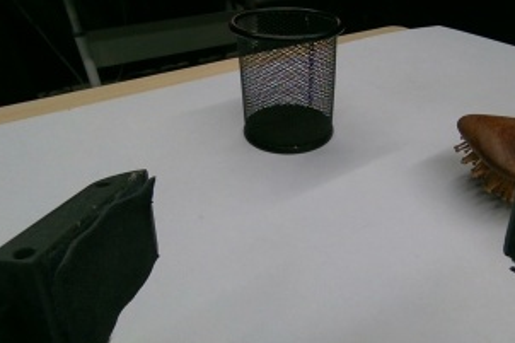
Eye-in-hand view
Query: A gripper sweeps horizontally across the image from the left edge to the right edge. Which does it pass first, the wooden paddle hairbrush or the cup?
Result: the cup
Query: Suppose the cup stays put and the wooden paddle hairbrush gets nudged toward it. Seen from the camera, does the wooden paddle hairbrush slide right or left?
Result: left
